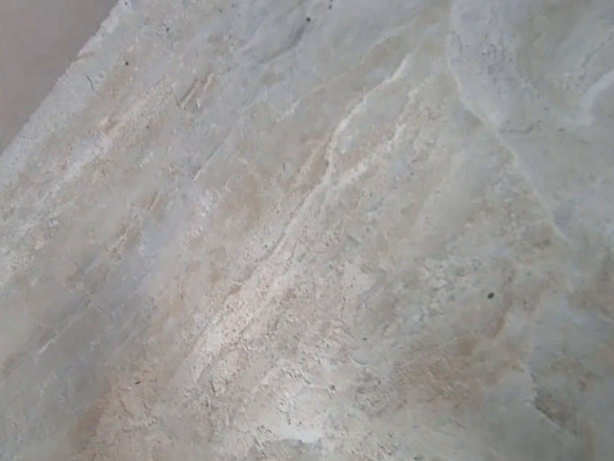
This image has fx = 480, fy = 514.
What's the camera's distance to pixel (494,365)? About 0.181 meters
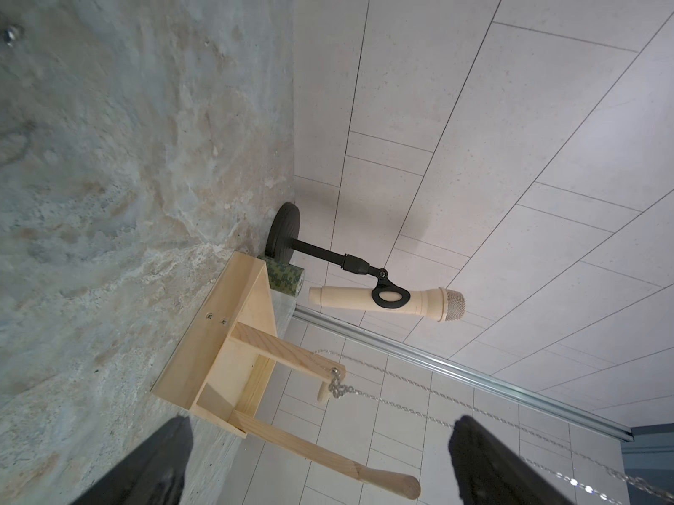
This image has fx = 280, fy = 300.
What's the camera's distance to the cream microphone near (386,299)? About 0.415 meters
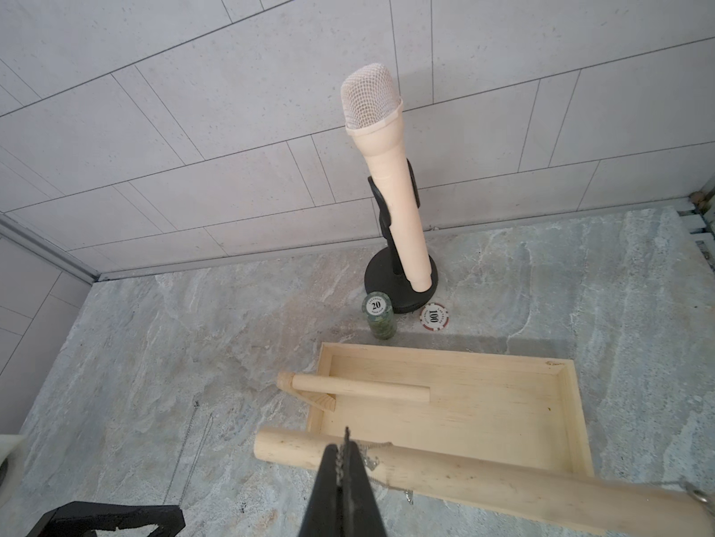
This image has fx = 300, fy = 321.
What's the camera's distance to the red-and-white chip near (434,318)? About 0.443 meters
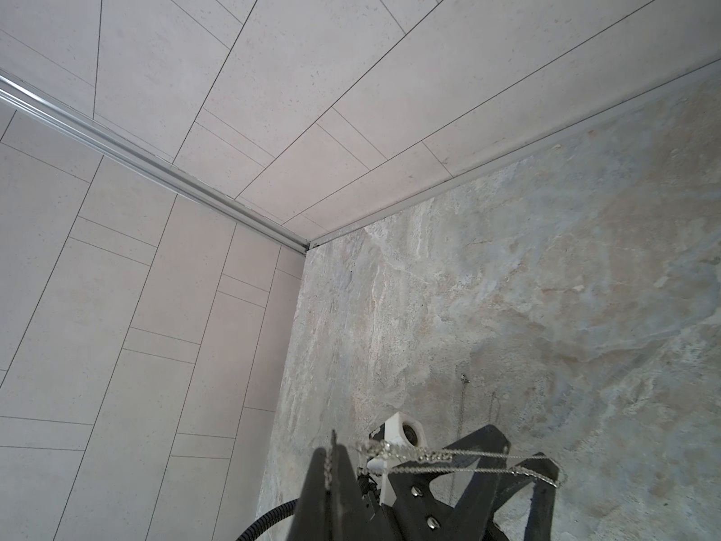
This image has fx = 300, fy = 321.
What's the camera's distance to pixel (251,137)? About 0.487 meters
